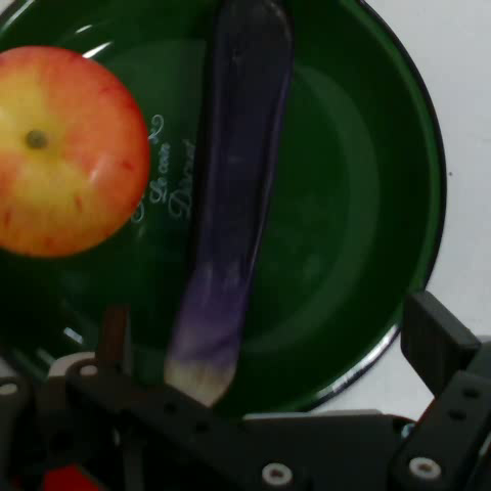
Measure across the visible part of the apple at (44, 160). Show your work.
True span ≈ 8.5 cm
Opposite edges: (44, 47), (44, 256)
Span in the image = 256 − 47 = 209 px
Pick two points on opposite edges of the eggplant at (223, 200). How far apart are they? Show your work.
True span ≈ 3.0 cm
Opposite edges: (198, 196), (267, 207)
Span in the image = √((267 − 198)² + (207 − 196)²) = 70 px
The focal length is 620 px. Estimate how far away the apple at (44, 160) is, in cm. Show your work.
Depth = focal length × true span ÷ span in the image = 620 × 8.5 ÷ 209 = 25.2 cm
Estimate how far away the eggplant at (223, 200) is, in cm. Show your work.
Depth = focal length × true span ÷ span in the image = 620 × 3.0 ÷ 70 = 26.6 cm
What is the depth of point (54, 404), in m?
0.131
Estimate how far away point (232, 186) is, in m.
0.266
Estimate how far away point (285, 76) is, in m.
0.272
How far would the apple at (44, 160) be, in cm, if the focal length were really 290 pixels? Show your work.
Depth = focal length × true span ÷ span in the image = 290 × 8.5 ÷ 209 = 11.8 cm
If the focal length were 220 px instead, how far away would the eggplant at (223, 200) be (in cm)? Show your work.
Depth = focal length × true span ÷ span in the image = 220 × 3.0 ÷ 70 = 9.4 cm
